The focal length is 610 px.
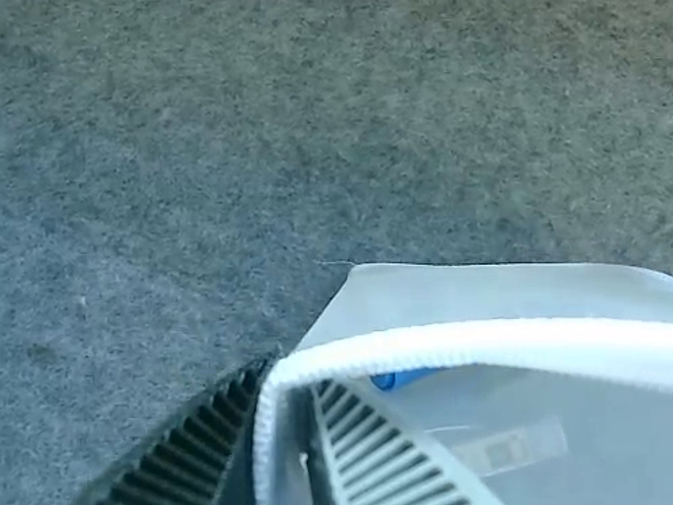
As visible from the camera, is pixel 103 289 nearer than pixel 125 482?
No

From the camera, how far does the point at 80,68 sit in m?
0.308

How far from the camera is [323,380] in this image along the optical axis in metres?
0.114

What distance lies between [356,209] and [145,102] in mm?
118

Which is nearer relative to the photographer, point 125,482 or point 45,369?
point 125,482

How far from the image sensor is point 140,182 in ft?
0.959

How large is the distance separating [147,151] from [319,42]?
107mm

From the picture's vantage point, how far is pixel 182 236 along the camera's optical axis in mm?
286

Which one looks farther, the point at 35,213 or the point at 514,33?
the point at 514,33

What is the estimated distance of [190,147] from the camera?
11.85 inches

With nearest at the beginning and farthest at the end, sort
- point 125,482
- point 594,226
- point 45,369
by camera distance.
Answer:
1. point 125,482
2. point 45,369
3. point 594,226

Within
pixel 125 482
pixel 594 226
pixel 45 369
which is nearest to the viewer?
pixel 125 482

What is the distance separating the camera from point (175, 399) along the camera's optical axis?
0.862ft

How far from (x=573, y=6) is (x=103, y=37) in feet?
0.826

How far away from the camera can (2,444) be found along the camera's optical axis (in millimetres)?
249

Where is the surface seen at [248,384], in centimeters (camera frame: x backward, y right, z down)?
(-11.9, -1.7, 2.6)

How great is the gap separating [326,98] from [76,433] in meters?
0.199

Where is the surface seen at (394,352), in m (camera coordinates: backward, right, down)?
(-0.099, 0.009, 0.016)

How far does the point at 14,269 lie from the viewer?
27.3 centimetres

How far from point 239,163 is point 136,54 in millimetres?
80

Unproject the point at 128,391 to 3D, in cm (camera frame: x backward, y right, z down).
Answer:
(-26.2, -9.1, 6.1)

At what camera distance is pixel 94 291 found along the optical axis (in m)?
0.273

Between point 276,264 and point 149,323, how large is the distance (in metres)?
0.064
